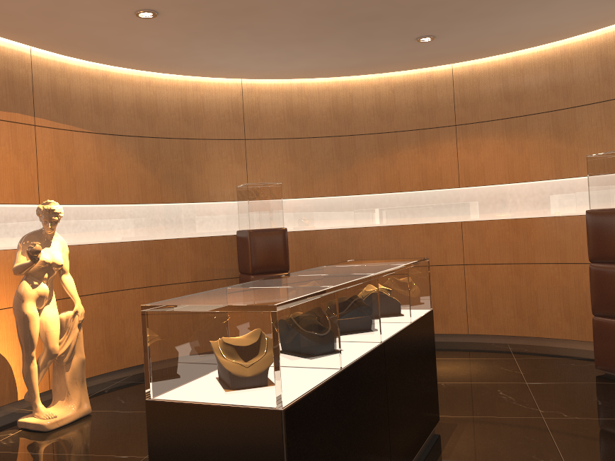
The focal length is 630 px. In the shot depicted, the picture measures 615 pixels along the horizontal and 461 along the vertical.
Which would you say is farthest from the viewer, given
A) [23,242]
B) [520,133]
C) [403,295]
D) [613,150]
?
[520,133]

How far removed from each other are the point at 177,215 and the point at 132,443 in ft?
10.4

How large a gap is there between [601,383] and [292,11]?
4.13 meters

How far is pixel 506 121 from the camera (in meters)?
7.22

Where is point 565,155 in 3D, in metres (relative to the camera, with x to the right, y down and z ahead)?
(2.78, -0.81, 6.82)

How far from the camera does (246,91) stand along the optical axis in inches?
299

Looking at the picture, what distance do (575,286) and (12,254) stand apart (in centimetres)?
567

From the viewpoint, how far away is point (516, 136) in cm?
716

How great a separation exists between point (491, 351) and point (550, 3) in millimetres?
3637

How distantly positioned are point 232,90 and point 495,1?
333 centimetres

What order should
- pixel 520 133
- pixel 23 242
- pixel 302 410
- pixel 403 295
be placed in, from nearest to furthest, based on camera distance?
pixel 302 410
pixel 403 295
pixel 23 242
pixel 520 133

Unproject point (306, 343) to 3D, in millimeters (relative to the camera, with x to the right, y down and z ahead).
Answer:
(-3, 442, 2465)

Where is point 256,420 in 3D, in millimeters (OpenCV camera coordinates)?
(-185, 687, 2274)

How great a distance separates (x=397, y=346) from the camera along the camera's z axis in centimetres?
362

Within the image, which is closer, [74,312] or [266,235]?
[74,312]

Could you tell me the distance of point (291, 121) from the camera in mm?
7751

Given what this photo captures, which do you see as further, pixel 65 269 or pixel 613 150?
pixel 613 150

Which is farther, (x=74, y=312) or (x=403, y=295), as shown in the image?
(x=74, y=312)

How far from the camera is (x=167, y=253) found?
7066 mm

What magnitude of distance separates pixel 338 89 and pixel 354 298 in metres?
5.22

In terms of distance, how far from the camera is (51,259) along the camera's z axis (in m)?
5.08

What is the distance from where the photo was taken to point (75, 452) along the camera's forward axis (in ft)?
14.4

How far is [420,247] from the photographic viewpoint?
7.70 meters
